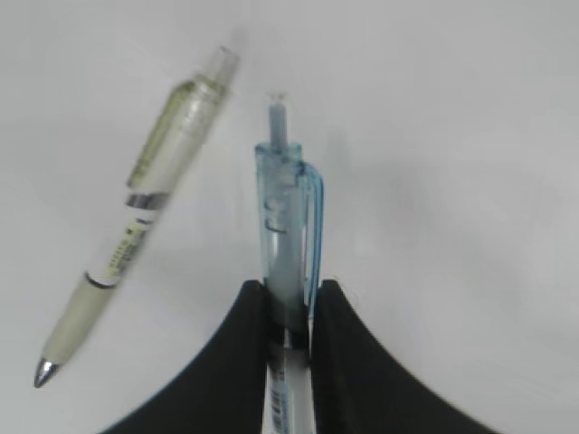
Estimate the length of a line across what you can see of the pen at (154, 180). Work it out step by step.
Physical size ~ 14.5 cm
Endpoints: (56, 372), (223, 47)
Apparent size = sqrt((223 - 56)**2 + (372 - 47)**2) = 365 px
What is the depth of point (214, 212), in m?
0.169
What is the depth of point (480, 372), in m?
0.185
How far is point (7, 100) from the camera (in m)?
0.160
